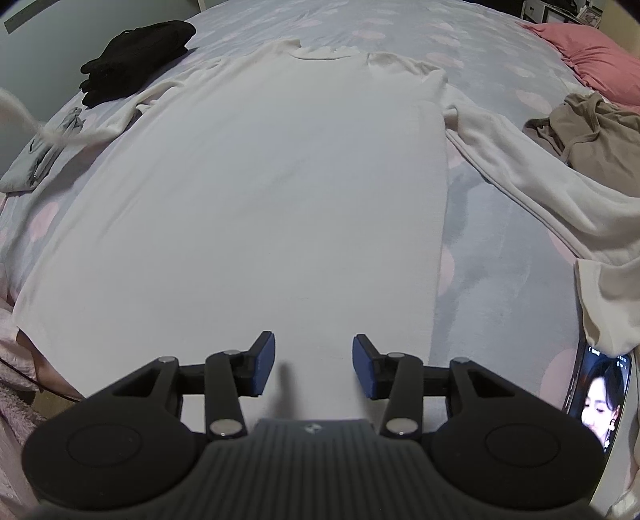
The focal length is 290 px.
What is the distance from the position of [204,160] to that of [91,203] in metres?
0.160

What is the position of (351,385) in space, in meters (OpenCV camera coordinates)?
(0.023, 0.073, 0.180)

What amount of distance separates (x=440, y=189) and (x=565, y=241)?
0.139 meters

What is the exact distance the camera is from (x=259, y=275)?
22.1 centimetres

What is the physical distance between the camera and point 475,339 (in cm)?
18.7

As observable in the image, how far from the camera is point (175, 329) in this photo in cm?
20.6

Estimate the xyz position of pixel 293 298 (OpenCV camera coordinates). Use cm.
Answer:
(-1.5, 2.0, 21.0)

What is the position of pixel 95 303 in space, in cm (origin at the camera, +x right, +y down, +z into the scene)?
(-20.4, 3.1, 22.3)

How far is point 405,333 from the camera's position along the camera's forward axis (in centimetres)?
19.2

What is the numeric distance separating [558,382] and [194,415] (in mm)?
261

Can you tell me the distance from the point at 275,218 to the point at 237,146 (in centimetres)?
11.9

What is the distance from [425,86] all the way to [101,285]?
467 mm

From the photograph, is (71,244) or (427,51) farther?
(427,51)

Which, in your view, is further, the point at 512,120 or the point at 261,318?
the point at 512,120

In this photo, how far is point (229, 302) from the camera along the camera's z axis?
21.3 centimetres

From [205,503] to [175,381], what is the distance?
0.049 m

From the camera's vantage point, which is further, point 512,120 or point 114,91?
point 114,91

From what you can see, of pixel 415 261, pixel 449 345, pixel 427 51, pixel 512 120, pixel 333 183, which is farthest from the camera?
pixel 427 51

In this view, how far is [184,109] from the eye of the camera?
365 millimetres

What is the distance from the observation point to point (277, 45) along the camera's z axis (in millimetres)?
406

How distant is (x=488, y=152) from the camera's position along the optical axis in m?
0.256

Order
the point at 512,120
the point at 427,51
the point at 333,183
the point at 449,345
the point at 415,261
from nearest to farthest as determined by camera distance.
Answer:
the point at 449,345
the point at 415,261
the point at 333,183
the point at 512,120
the point at 427,51

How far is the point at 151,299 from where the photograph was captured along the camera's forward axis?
0.721ft
